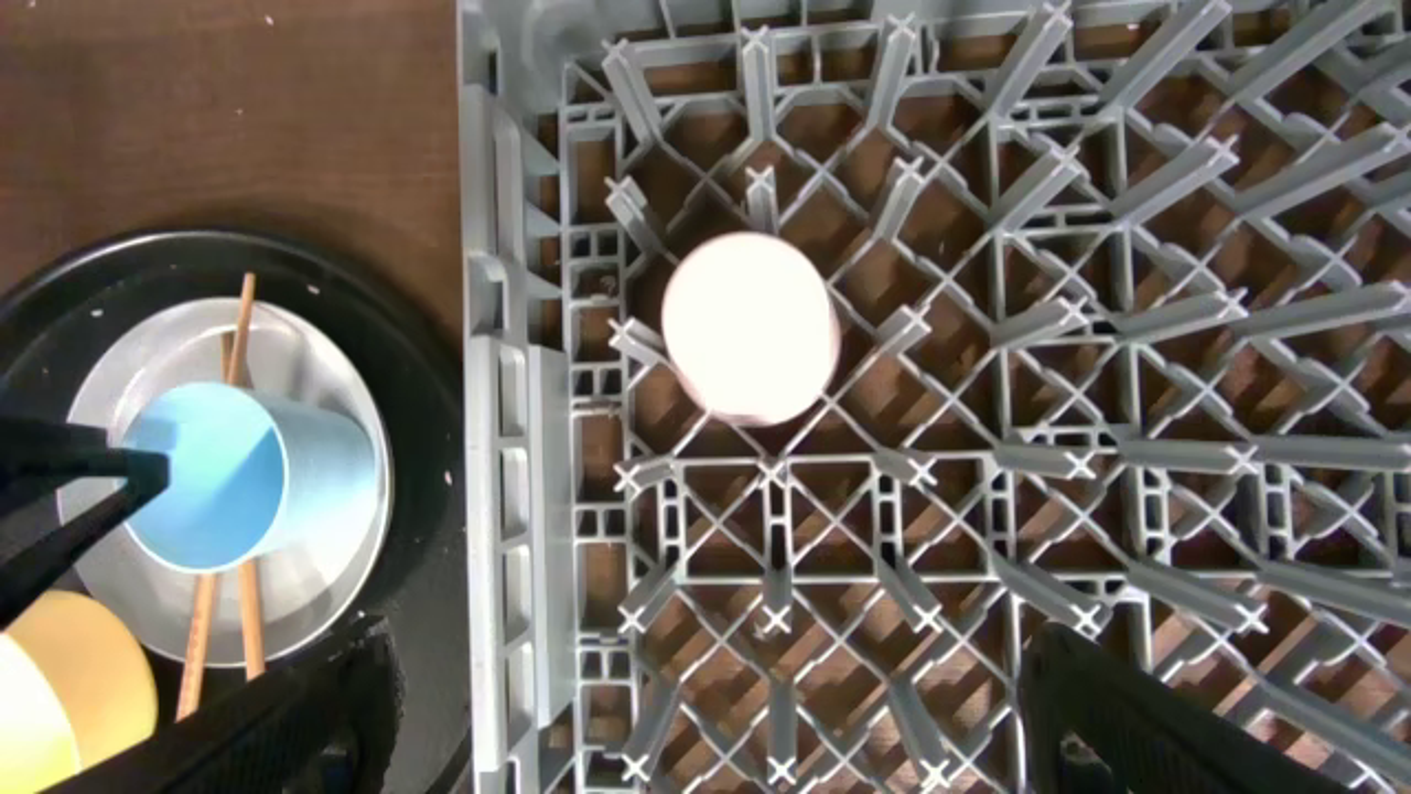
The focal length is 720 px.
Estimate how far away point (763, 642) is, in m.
0.337
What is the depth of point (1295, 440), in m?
0.294
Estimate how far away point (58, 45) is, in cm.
41.0
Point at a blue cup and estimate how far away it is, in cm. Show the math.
Location: (199, 526)
Endpoints: (246, 390), (255, 557)
Size in pixels = sqrt((255 - 246)**2 + (557 - 390)**2) = 167 px
Actual size ~ 6.7 cm
Distance from the camera = focal length * actual size / size in pixels = 720 * 6.7 / 167 = 28.9 cm
